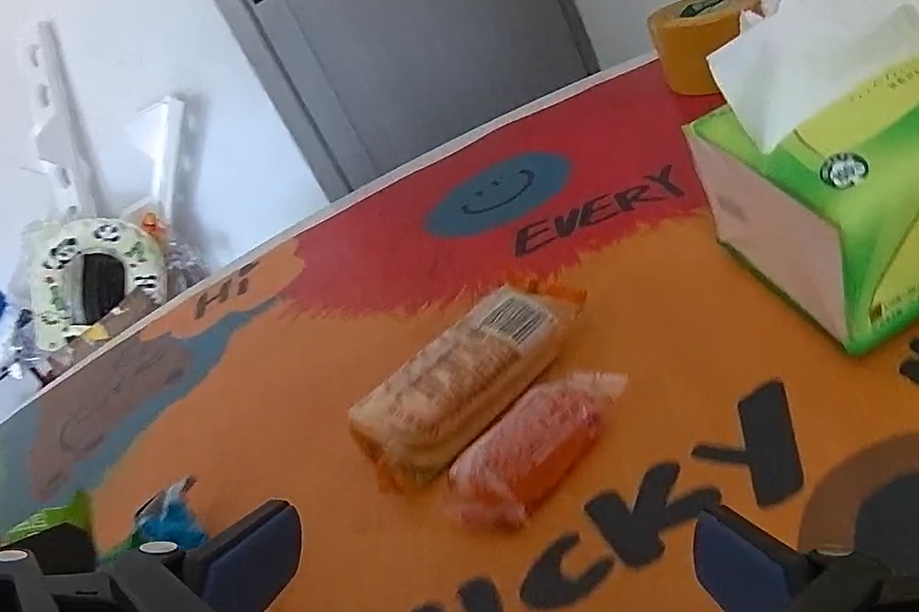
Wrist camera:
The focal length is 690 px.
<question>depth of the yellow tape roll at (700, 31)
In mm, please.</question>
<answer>About 388 mm.</answer>
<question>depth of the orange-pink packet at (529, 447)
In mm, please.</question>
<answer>About 218 mm.</answer>
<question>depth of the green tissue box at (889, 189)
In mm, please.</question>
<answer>About 174 mm.</answer>
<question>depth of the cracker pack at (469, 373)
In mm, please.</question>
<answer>About 251 mm.</answer>
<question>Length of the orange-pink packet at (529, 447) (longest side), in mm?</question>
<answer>About 68 mm.</answer>
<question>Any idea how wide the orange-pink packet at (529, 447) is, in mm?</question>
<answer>About 28 mm.</answer>
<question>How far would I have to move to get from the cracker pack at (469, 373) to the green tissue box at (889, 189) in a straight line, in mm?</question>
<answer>About 156 mm.</answer>
